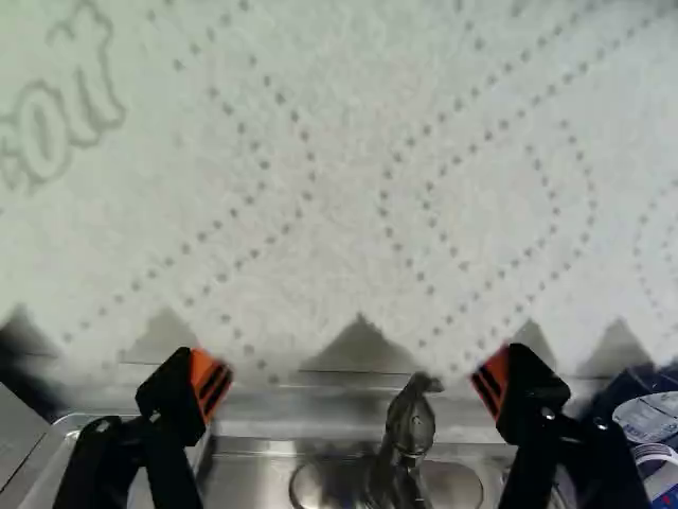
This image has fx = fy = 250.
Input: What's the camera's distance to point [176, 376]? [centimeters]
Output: ~11.7 centimeters.
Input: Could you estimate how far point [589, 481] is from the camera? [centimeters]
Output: ~9.2 centimeters.
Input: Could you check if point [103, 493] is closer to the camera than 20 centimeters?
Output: Yes.
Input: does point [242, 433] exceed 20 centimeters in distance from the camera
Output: Yes.
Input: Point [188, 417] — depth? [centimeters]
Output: ~11.4 centimeters.
